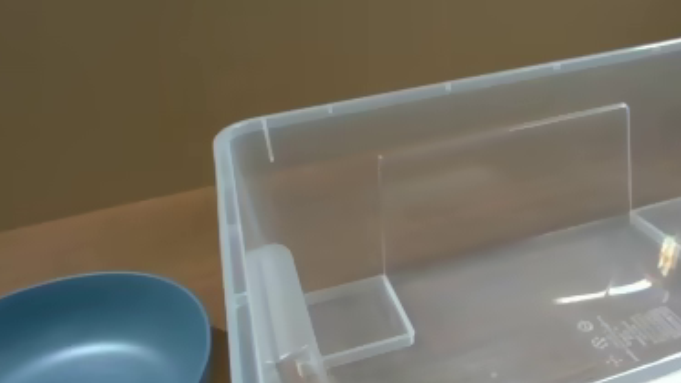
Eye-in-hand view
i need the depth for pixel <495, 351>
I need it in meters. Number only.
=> 0.349
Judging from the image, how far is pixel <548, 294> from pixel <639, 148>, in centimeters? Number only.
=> 14.2
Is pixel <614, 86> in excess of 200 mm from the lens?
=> Yep.
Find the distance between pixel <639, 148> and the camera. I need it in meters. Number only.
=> 0.431
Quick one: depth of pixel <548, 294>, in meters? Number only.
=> 0.385
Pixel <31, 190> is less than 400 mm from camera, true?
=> Nope.
